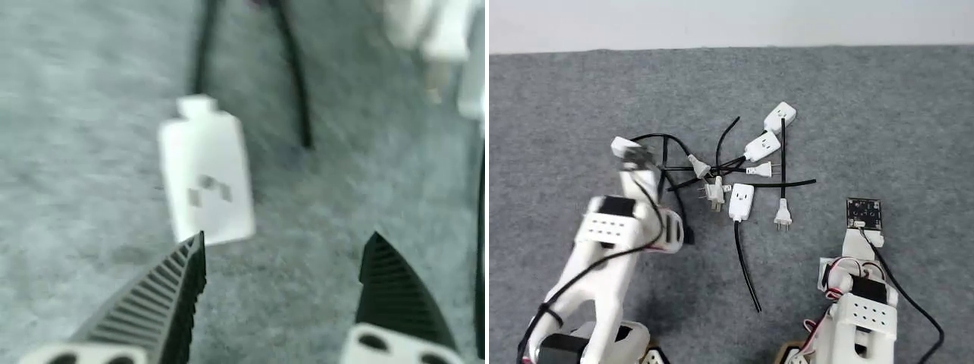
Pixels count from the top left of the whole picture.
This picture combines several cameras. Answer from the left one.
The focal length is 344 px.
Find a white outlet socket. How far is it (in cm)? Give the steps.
Position in the image: (206, 189)
Edge pixels: (195, 94), (214, 243)
Size in the image = sqrt((214 - 195)^2 + (243 - 94)^2) = 150 px
True size: about 5.9 cm
Distance = focal length * true size / size in the image = 344 * 5.9 / 150 = 13.5 cm
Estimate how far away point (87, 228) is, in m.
0.14
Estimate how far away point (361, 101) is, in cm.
12.7
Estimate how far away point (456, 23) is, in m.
0.11
